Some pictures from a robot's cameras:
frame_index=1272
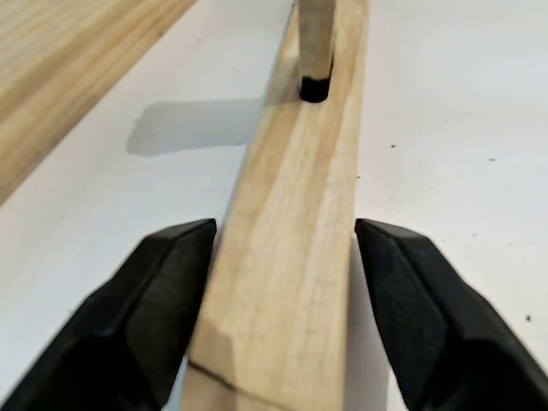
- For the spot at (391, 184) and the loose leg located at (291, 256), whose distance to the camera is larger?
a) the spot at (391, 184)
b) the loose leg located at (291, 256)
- a
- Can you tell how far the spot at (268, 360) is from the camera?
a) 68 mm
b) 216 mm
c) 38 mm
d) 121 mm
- a
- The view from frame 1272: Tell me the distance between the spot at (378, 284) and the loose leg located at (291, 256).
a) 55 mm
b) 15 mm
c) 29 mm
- c
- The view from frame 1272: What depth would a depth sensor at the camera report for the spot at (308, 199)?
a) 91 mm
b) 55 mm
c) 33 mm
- a
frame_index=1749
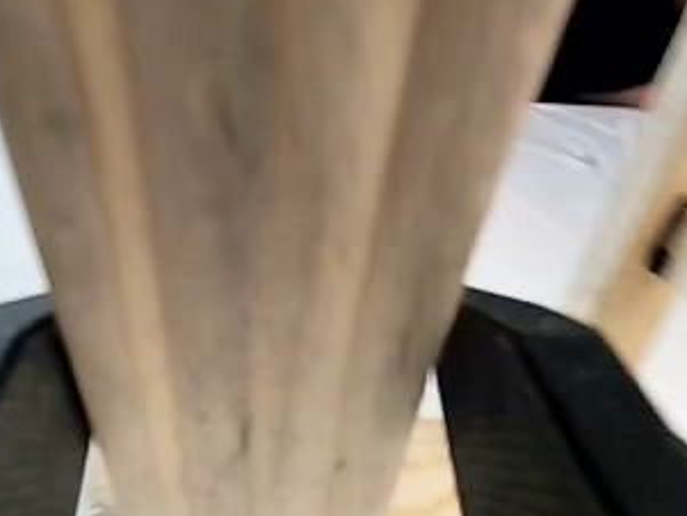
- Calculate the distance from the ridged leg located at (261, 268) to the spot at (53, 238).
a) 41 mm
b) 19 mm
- b
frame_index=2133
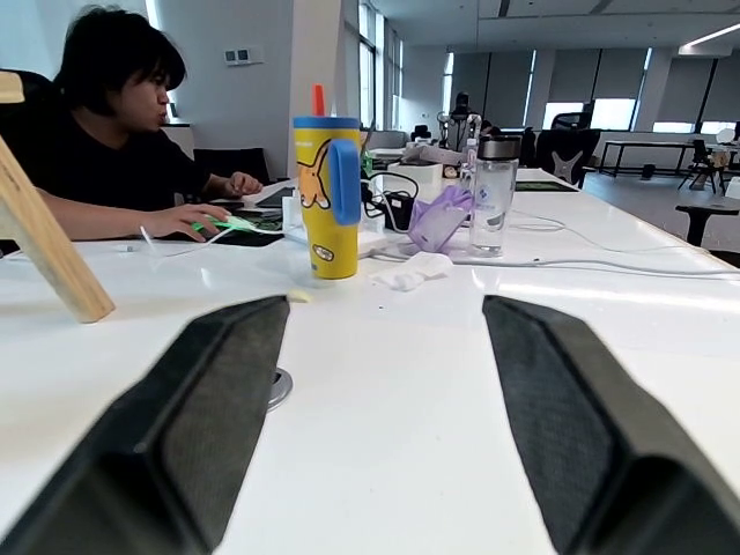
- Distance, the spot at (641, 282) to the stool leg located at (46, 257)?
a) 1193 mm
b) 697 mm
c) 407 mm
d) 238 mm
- b
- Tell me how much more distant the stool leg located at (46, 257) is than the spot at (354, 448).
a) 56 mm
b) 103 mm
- b
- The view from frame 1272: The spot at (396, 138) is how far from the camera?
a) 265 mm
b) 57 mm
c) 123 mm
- c
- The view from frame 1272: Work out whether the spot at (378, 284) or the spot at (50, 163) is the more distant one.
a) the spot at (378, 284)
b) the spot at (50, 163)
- b
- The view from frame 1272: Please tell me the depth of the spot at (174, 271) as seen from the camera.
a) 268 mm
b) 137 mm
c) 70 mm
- c
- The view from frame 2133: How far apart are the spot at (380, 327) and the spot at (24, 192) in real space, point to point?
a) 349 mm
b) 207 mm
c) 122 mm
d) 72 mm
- a
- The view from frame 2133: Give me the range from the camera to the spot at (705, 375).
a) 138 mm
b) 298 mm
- b
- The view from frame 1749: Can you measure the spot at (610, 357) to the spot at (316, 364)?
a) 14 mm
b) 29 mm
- b
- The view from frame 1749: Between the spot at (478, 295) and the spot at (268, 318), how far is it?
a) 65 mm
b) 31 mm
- b
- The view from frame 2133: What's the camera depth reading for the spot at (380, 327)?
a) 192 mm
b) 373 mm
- b
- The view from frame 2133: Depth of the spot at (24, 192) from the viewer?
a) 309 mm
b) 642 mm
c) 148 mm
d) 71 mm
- a
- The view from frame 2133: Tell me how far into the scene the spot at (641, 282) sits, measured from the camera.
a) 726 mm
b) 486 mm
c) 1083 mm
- b
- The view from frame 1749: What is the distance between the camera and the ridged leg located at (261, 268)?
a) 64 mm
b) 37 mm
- a
